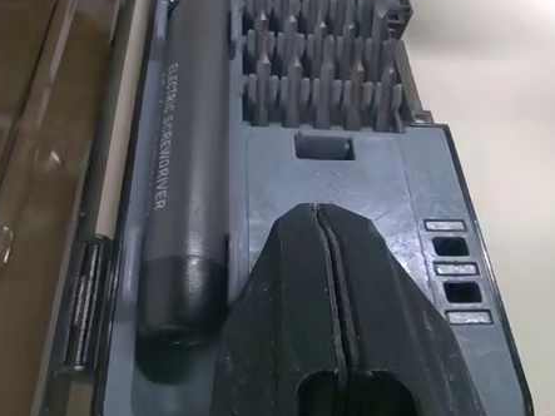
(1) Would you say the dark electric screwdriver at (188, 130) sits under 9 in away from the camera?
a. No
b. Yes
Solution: b.
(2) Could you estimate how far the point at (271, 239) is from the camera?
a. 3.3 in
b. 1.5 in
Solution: a.
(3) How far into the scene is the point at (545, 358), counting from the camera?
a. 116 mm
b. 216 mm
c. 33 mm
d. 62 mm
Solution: a.
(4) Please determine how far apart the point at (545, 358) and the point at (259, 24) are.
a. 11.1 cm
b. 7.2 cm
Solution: a.
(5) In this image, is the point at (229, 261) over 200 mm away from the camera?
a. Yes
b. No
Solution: b.
